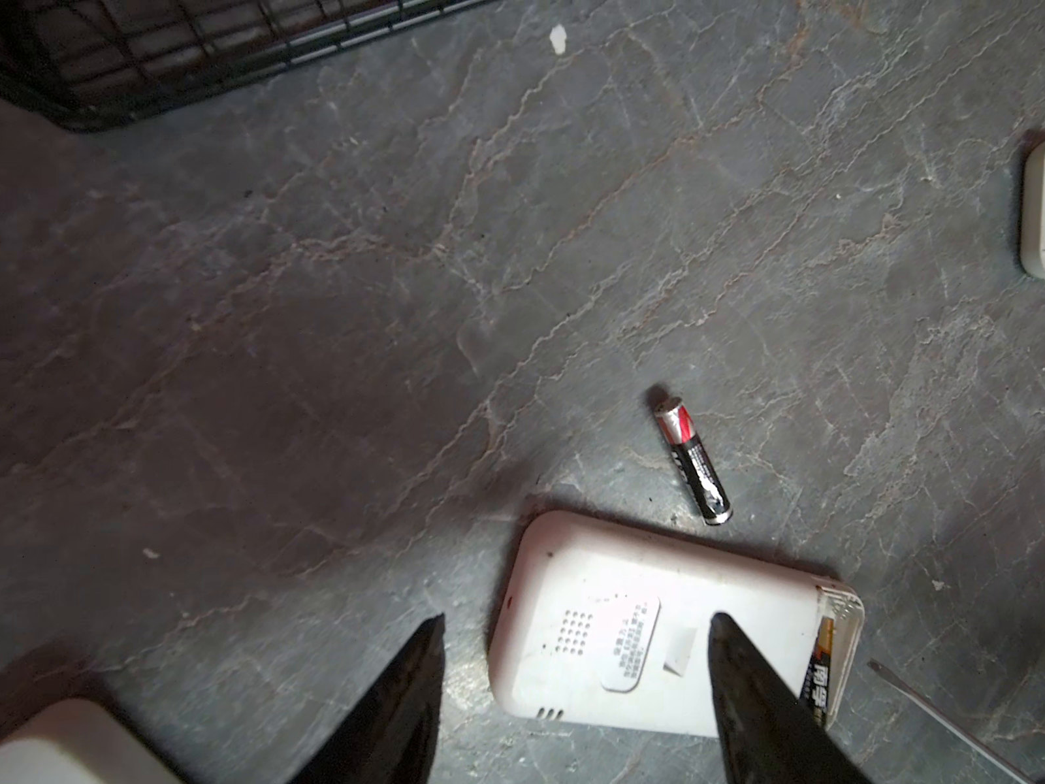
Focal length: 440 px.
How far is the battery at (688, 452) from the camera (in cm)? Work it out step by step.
Real span ~ 4.4 cm
Edge pixels: (665, 401), (722, 523)
Span in the image = sqrt((722 - 665)**2 + (523 - 401)**2) = 135 px
Depth = focal length * real span / span in the image = 440 * 4.4 / 135 = 14.3 cm
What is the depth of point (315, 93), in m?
0.12
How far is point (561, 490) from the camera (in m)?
0.14
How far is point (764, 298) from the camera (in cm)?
15.7
